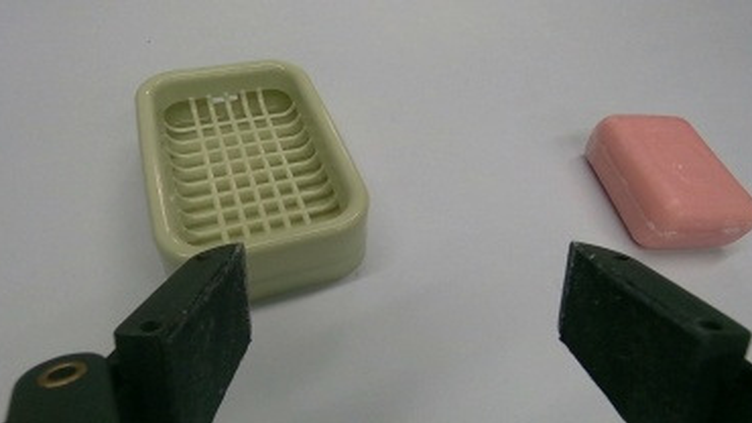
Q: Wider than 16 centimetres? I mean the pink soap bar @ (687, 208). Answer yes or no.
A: no
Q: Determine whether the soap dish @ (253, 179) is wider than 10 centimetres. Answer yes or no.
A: no
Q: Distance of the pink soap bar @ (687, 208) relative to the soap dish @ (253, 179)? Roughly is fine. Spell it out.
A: twenty centimetres
